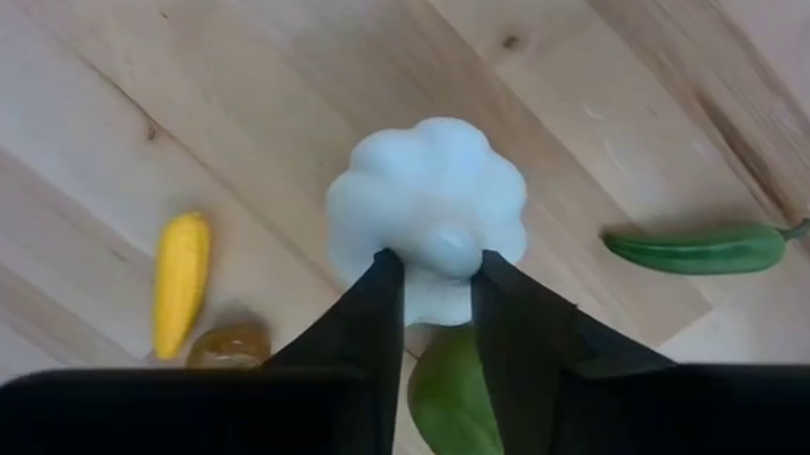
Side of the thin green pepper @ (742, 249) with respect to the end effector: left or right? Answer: Pretty sure it's right.
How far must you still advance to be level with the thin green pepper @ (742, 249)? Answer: Approx. 1.4 inches.
